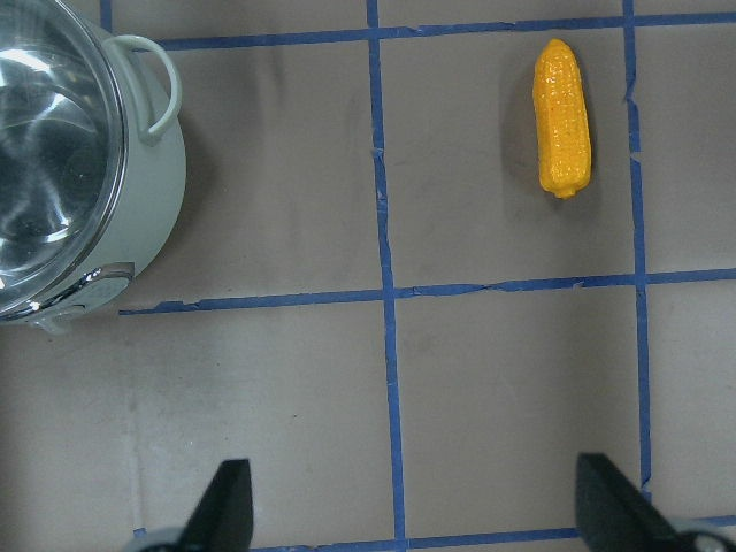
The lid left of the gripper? Yes
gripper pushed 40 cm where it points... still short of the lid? No
